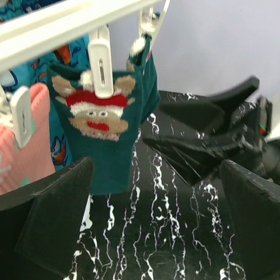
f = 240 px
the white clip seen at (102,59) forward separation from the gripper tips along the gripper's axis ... 7.0 cm
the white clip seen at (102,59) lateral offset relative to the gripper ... left by 3.9 cm
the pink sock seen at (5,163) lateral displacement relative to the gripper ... left by 9.7 cm
